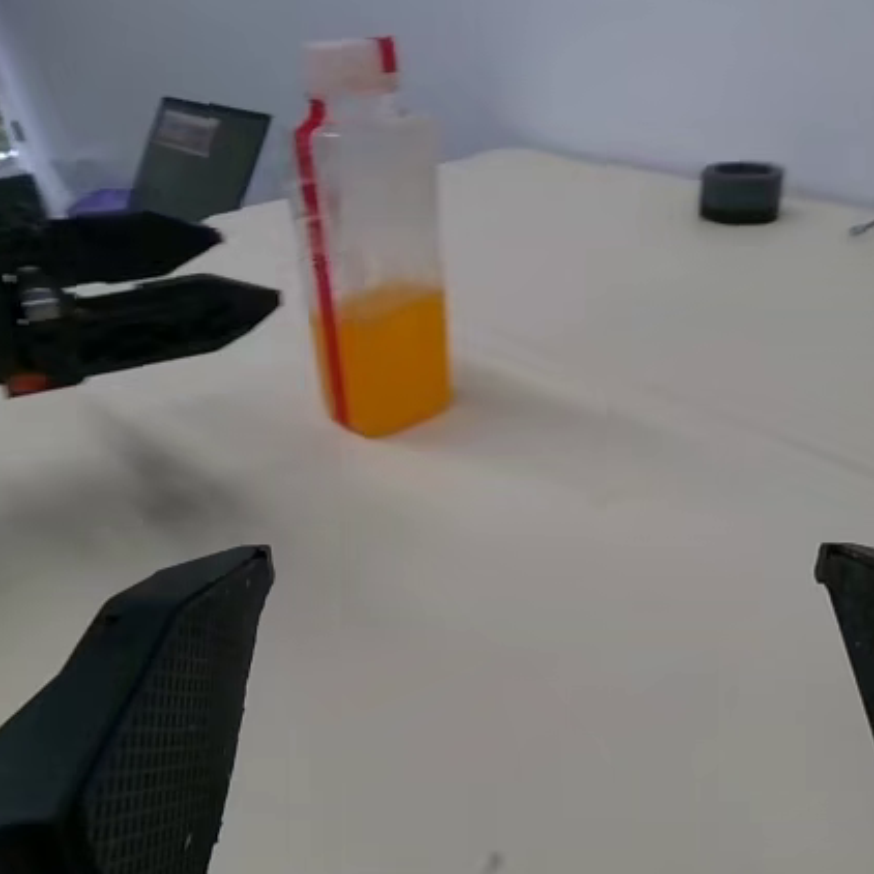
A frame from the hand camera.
1. Can you estimate how long the bottle is?
It comes to about 16.5 cm.
2. how wide the bottle is?
Around 6.2 cm across.
3. Give me the range from the camera to the bottle.
I'd estimate 35.1 cm.
